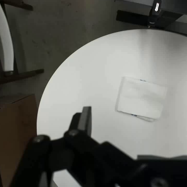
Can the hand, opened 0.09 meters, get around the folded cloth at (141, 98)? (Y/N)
N

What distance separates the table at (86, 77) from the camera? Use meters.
The depth is 0.770 meters.

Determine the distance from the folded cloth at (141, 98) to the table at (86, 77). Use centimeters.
Just about 23.6 centimeters.

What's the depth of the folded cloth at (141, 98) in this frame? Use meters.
The camera is 0.740 meters from the folded cloth at (141, 98).

